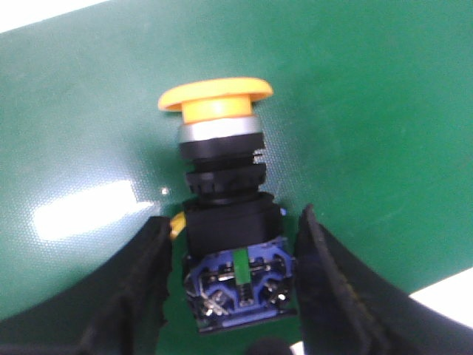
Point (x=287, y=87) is 0.0 inches above the table.
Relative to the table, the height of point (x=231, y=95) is 1.1 inches.
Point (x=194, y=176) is 1.0 inches above the table.
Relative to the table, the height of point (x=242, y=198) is 1.0 inches.
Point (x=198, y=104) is 1.0 inches above the table.
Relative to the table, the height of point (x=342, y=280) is 2.6 inches.
